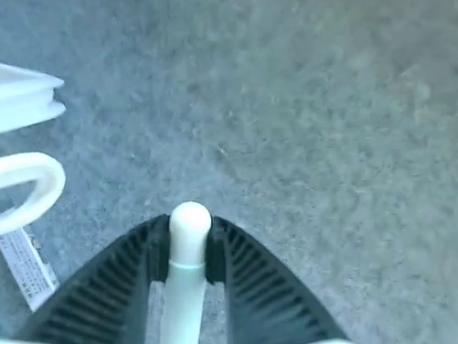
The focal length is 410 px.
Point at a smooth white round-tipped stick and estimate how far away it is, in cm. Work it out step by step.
Location: (190, 220)
Edge pixels: (165, 283), (205, 286)
Span in pixels = √((205 − 165)² + (286 − 283)²) = 40 px
Physical span ≈ 1.2 cm
Distance = focal length × physical span ÷ span in pixels = 410 × 1.2 ÷ 40 = 12.3 cm
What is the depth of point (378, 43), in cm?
28.5
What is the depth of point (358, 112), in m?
0.28
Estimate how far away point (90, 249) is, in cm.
24.6
